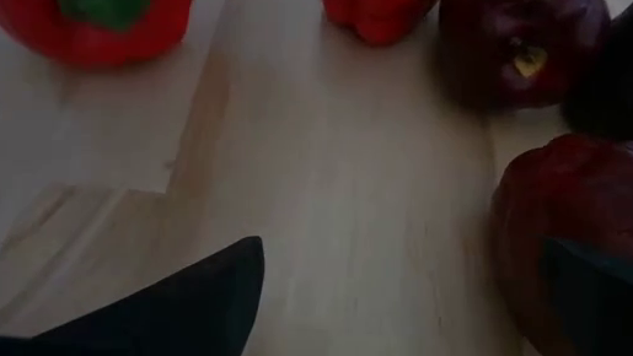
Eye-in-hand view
How far back from the lens is the pepper seen at (97, 14)?
A) 14.7 cm
B) 47.4 cm
C) 21.7 cm
D) 32.1 cm
A
How far back from the lens is the red fruit seen at (522, 10)?
A) 30.3 cm
B) 58.9 cm
C) 114.4 cm
D) 15.6 cm
D
Tell me the sideways offset of the red fruit seen at (522, 10) relative to the end effector.
A) left by 4.9 cm
B) right by 4.9 cm
B
